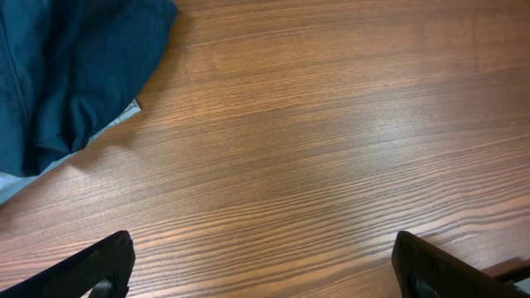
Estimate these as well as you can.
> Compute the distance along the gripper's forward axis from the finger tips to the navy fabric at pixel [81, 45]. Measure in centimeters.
About 20.4 cm, forward only.
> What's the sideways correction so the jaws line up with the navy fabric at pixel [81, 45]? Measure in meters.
0.178 m to the left to line up with the navy fabric at pixel [81, 45].
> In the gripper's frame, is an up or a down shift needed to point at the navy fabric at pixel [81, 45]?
In the gripper's frame, the vertical direction toward the navy fabric at pixel [81, 45] is up.
